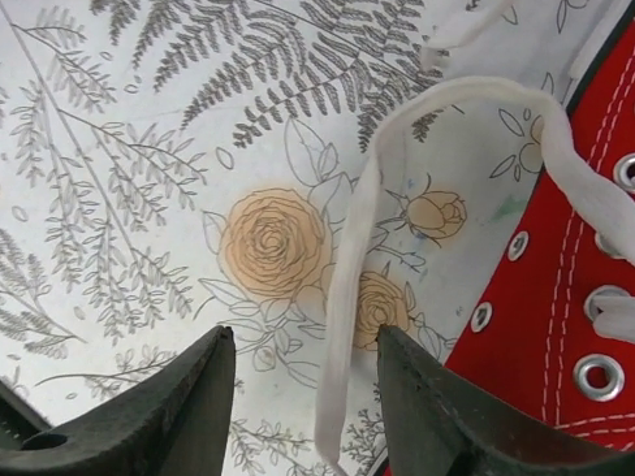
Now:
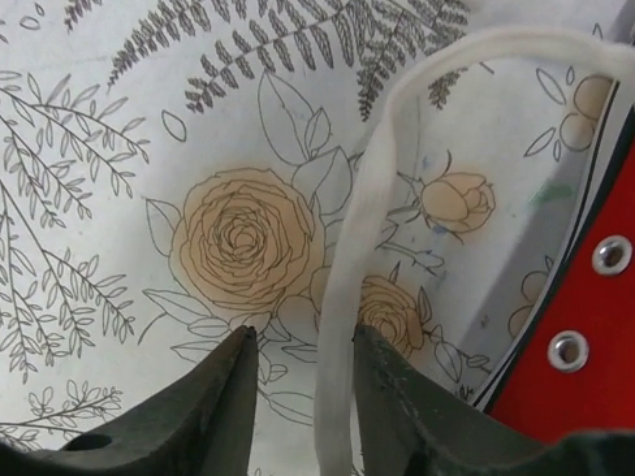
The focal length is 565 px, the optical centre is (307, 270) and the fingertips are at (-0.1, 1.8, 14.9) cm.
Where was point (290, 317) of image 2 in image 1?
[305, 302]
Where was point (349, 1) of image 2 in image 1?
[352, 64]
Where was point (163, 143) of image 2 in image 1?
[216, 171]
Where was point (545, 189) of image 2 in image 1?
[508, 203]
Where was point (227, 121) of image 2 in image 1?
[262, 154]
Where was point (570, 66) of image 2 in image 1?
[525, 107]
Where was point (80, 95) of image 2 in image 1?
[161, 137]
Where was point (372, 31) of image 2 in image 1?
[369, 85]
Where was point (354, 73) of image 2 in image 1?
[355, 116]
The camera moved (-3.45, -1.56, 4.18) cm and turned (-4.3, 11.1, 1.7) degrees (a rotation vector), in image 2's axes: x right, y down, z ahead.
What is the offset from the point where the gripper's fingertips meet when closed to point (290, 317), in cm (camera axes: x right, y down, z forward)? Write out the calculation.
In image 1: (305, 302)
Lens distortion: small
Without the rotation = (305, 302) rotated by (4.3, -11.1, -1.7) degrees = (194, 261)
Shift in x = 194 - 290 = -96 px
Pixels from centre = 194 - 307 = -113 px
Depth = (focal length * move right - pixels from centre * move ahead) / shift = (565 * (-3.45) - (-113) * 4.18) / (-96) = (-1949.25 - (-472.34)) / (-96) = -1476.91 / (-96) = 15.4 cm
Right of the camera = (x - centre x) * depth / focal length = (290 - 307) * 15.4 / 565 = -0.5 cm
Down from the camera = (y - centre y) * depth / focal length = (317 - 270) * 15.4 / 565 = 1.3 cm
From the fingertips = (right, down, depth) - fingertips = (-0.5, 1.3, 15.4) - (-0.1, 1.8, 14.9) = (-0.4, -0.5, 0.5) cm
If I closed now, would that point be between the fingertips? maybe
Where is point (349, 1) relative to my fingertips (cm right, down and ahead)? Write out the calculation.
In image 1: (352, 64)
Lens distortion: small
Without the rotation = (352, 64) rotated by (4.3, -11.1, -1.7) degrees = (235, 14)
Shift in x = 235 - 349 = -114 px
Pixels from centre = 235 - 307 = -72 px
Depth = (focal length * move right - pixels from centre * move ahead) / shift = (565 * (-3.45) - (-72) * 4.18) / (-114) = (-1949.25 - (-300.96)) / (-114) = -1648.29 / (-114) = 14.5 cm
Right of the camera = (x - centre x) * depth / focal length = (349 - 307) * 14.5 / 565 = 1.1 cm
Down from the camera = (y - centre y) * depth / focal length = (1 - 270) * 14.5 / 565 = -6.9 cm
From the fingertips = (right, down, depth) - fingertips = (1.1, -6.9, 14.5) - (-0.1, 1.8, 14.9) = (1.2, -8.7, -0.4) cm
If I closed now, would that point be between the fingertips? no
